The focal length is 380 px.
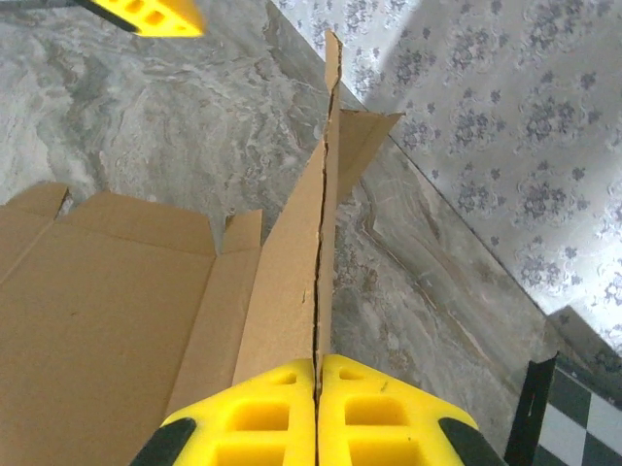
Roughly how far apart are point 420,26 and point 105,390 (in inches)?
19.46

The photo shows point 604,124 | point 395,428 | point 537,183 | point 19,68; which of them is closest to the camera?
point 395,428

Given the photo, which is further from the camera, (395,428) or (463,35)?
(463,35)

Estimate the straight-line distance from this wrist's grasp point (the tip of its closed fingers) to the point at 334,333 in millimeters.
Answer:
289

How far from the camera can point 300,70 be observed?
586 mm

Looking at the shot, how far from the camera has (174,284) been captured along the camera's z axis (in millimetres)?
353

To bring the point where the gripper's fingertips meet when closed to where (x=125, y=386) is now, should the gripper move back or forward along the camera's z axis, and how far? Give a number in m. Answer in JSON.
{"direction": "forward", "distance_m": 0.199}

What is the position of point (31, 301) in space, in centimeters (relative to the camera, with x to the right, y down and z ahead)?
(-23.2, 5.6, 31.0)

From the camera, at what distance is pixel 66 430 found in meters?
0.266

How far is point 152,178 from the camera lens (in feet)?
1.372

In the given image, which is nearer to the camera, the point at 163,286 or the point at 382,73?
the point at 163,286

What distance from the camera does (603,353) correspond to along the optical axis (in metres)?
0.413

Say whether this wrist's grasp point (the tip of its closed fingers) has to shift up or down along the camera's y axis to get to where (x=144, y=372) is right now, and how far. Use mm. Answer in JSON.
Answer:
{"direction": "down", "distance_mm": 76}

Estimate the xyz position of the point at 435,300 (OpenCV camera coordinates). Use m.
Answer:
(0.138, 0.075, 0.424)

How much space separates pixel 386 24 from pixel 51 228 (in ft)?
1.488

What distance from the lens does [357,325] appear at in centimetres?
38.5

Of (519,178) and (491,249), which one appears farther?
(491,249)

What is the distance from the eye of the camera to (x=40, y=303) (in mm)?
311

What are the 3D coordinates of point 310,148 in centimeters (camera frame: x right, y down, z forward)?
(-0.2, -11.3, 50.1)

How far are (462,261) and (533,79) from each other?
21.1cm

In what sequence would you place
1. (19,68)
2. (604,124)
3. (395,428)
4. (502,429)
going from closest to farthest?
(395,428)
(604,124)
(502,429)
(19,68)

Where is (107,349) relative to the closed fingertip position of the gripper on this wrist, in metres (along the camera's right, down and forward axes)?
(-0.166, 0.059, 0.210)

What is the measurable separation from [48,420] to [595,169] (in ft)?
1.650

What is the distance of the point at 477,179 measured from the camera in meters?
0.463

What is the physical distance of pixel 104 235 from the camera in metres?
0.364

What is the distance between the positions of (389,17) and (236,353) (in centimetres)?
44.2

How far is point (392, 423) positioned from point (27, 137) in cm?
48.7
